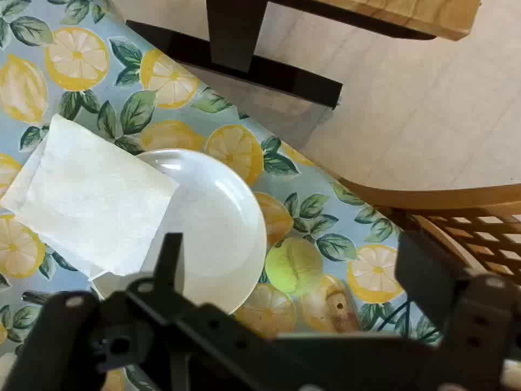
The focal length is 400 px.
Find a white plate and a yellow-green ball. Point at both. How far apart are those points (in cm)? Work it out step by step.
White plate: at (214, 210), depth ≈ 49.4 cm
Yellow-green ball: at (293, 257), depth ≈ 50.1 cm
Difference across the image ≈ 11.6 cm
Depth difference = 50.1 - 49.4 = 0.7 cm
Straight-line distance = √(difference across the image² + depth difference²) = √(11.6² + 0.7²) = 11.6 cm
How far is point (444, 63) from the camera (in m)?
1.235
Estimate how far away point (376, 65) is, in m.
1.237
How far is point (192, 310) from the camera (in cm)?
9.8
